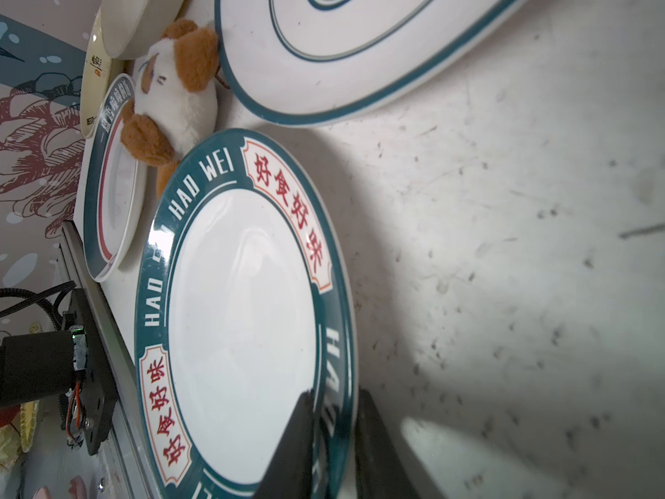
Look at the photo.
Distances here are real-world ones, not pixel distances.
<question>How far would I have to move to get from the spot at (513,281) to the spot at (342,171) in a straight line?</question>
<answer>6.6 cm</answer>
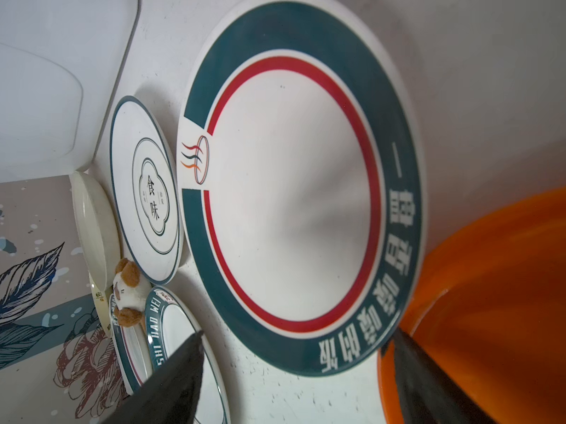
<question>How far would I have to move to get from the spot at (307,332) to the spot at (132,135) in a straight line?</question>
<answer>27.3 cm</answer>
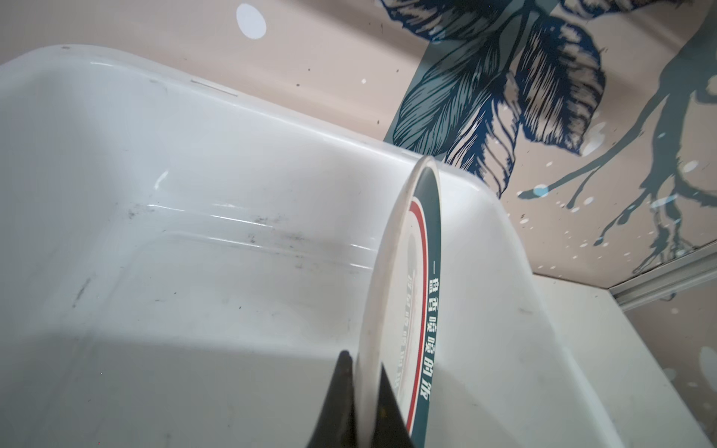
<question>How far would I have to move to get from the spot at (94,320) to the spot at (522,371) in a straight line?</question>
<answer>36.8 cm</answer>
